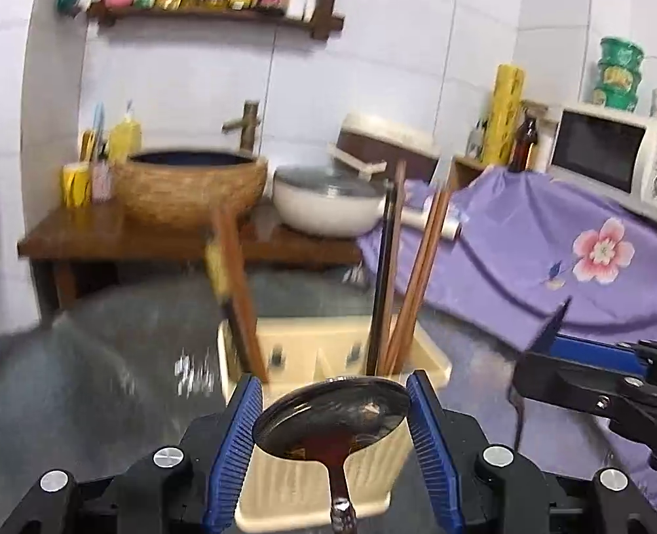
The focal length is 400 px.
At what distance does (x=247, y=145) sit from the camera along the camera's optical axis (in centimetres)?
113.0

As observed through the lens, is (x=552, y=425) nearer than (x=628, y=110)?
Yes

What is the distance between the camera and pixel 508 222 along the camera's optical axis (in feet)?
3.368

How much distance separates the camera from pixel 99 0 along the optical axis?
0.833 meters

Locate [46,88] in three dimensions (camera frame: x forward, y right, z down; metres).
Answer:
(0.734, -0.692, -0.440)

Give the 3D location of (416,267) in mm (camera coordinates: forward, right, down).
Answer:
(300, 67, 0)

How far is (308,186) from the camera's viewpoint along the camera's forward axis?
878 mm

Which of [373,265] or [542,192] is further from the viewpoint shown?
[542,192]

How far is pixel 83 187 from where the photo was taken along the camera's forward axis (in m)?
0.950

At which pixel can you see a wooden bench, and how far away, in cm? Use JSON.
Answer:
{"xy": [179, 243], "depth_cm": 80.1}

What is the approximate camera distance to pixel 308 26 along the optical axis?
3.450 ft

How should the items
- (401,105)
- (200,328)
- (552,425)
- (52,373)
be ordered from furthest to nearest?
(401,105)
(200,328)
(552,425)
(52,373)

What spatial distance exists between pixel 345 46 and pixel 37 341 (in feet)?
3.833

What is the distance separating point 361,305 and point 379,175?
0.532 m

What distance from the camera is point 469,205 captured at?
1.127 meters

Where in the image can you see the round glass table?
(73, 394)

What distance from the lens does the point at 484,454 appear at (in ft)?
0.247

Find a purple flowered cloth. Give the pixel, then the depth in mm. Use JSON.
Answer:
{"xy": [564, 255], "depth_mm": 858}

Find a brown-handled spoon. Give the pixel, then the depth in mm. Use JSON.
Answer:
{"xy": [336, 426], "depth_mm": 120}

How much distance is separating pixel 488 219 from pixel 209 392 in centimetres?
90.0

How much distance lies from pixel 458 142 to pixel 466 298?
0.768 meters

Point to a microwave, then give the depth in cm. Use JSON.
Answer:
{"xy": [618, 151], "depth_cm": 82.0}

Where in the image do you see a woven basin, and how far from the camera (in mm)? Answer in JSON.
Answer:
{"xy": [192, 183], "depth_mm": 788}
